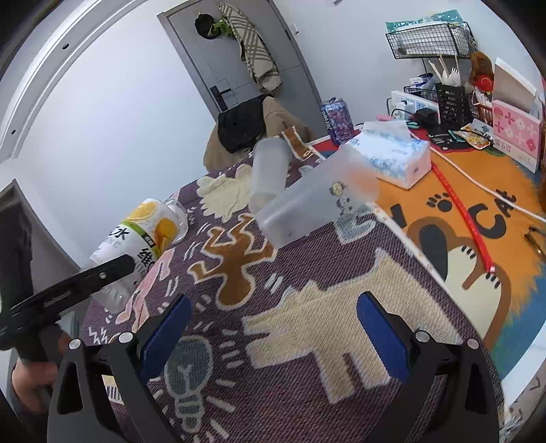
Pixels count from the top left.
the frosted cup at (344, 182) grasp width ... 6.9 centimetres
the woven cloth at (273, 359) distance from the frosted cup at (344, 182) ... 20.8 centimetres
